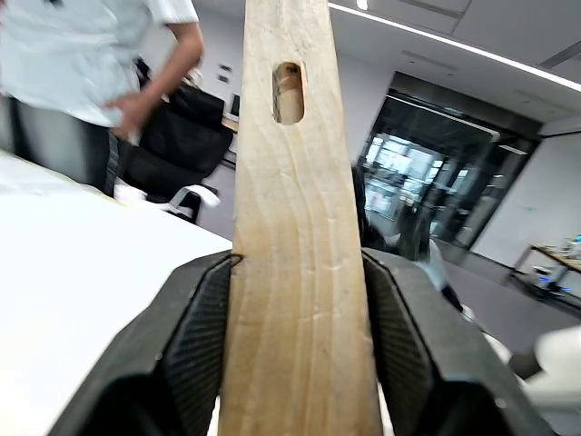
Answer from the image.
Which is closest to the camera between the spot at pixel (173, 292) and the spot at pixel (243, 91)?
spot at pixel (173, 292)
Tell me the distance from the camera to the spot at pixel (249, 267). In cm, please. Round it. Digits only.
8
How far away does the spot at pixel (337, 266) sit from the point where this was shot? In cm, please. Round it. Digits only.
8
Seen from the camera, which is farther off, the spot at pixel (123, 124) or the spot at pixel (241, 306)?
spot at pixel (123, 124)
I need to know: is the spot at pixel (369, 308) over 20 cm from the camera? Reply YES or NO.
NO.
